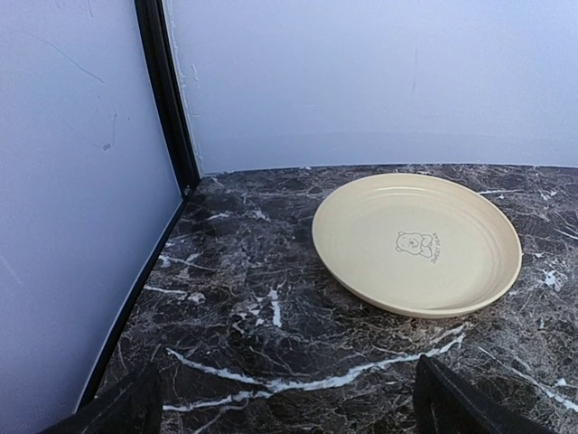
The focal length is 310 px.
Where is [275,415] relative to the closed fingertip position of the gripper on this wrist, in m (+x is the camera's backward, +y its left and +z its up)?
(-0.077, 0.006, -0.070)

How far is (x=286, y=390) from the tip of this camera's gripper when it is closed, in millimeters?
109

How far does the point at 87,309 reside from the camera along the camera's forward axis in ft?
0.825

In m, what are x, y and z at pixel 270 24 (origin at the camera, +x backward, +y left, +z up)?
(-0.360, 0.015, 0.258)

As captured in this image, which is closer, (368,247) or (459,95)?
(368,247)

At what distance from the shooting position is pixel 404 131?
16.74 inches

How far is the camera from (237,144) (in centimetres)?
46.4

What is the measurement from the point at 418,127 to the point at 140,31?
42.8cm

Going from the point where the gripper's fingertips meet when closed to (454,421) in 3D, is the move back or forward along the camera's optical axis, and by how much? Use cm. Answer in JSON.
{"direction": "back", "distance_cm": 2.9}

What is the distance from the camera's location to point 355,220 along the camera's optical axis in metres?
0.310

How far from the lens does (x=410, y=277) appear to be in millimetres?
246

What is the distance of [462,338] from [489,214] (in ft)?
0.474

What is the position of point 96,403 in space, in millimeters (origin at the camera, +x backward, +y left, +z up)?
(-61, 49, -48)

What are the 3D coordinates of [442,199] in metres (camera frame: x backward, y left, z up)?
(-0.311, -0.178, 0.021)

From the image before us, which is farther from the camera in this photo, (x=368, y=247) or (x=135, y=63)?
(x=135, y=63)

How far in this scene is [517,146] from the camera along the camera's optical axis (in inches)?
16.08

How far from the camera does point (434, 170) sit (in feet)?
1.305

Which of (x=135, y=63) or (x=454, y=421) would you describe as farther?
(x=135, y=63)

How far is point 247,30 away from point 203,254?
0.298m

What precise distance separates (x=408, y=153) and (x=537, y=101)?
0.837 ft

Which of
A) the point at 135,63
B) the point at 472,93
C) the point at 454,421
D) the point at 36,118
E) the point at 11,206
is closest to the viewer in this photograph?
the point at 454,421

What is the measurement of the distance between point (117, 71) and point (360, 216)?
0.333 metres

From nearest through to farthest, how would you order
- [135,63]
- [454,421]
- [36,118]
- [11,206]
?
[454,421]
[11,206]
[36,118]
[135,63]

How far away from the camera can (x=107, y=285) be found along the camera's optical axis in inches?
11.39

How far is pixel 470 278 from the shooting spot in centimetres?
23.0

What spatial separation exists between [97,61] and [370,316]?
374 mm

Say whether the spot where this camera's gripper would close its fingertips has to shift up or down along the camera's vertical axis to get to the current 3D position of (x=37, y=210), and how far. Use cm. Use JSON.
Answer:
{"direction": "up", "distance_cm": 6.1}
